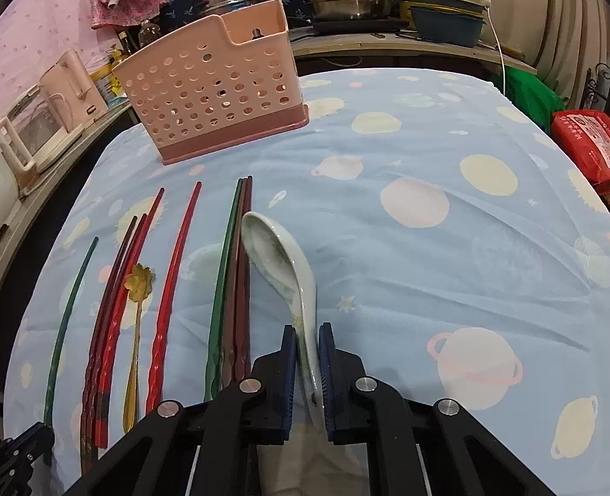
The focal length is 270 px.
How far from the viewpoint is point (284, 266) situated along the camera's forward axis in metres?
0.146

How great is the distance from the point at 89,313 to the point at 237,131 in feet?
0.758

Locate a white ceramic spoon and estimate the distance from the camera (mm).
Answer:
[277, 259], 149 mm

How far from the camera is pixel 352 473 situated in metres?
0.081

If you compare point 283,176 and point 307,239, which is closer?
point 307,239

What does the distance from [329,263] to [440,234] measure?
0.071m

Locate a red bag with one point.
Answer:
(596, 146)

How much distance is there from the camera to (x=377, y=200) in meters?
0.174

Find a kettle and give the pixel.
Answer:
(44, 121)

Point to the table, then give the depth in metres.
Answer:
(458, 246), 0.140 metres

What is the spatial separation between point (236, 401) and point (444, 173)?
0.200 metres

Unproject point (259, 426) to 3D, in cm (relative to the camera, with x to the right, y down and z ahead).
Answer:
(-1.2, 4.6, 5.7)

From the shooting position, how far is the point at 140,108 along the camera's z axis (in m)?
0.229

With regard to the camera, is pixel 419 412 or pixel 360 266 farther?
pixel 360 266

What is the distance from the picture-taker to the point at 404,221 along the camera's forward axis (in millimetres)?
159

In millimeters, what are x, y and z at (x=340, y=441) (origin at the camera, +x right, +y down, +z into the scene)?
(9, 51, 57)

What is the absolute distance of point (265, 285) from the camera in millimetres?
151

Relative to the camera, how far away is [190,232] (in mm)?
196

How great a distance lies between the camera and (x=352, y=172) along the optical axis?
19.8 centimetres

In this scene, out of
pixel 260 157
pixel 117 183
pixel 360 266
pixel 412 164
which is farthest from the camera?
pixel 117 183

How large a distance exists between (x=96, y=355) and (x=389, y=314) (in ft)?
0.656
